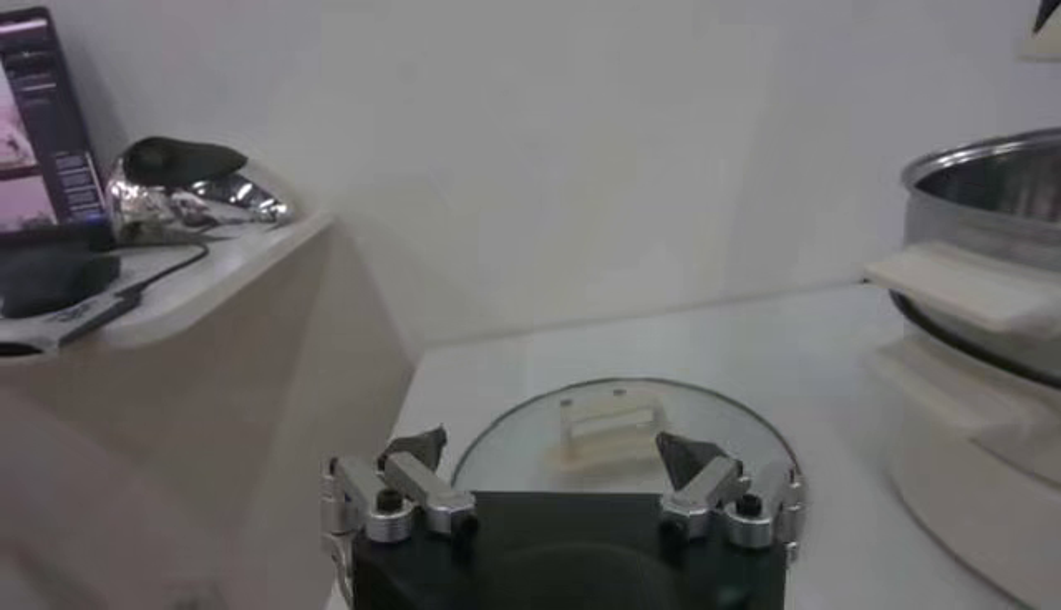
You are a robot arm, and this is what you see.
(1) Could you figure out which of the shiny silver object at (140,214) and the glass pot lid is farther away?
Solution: the shiny silver object
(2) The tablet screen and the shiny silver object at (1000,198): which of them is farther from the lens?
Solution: the tablet screen
